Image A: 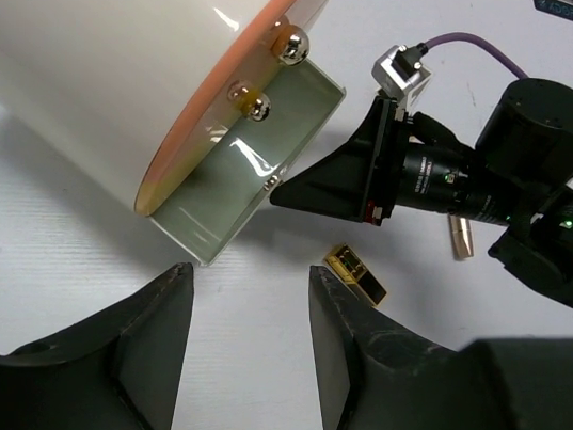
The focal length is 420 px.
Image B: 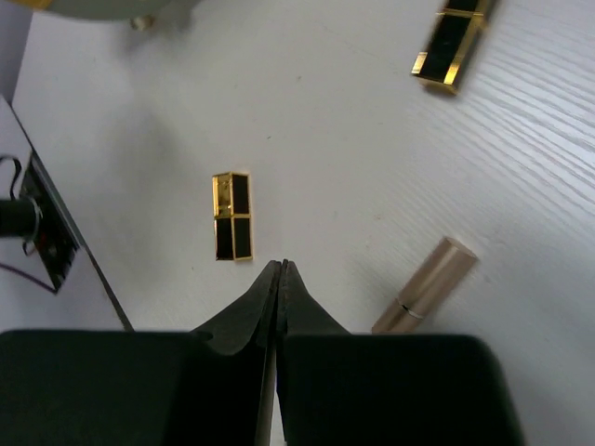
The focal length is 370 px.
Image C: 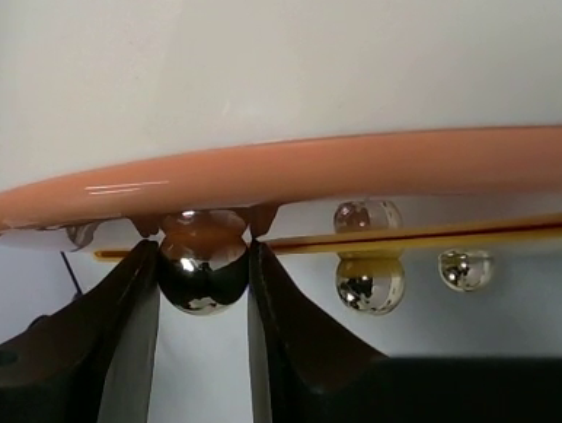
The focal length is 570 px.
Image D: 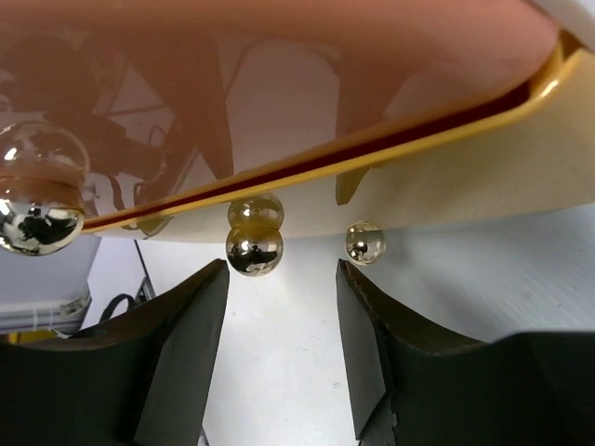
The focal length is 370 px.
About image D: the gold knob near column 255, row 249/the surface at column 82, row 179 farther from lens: gold knob near column 255, row 249
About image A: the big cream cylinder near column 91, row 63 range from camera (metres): 0.193
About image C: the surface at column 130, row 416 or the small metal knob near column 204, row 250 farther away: small metal knob near column 204, row 250
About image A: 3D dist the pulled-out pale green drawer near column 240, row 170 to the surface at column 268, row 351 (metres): 0.185
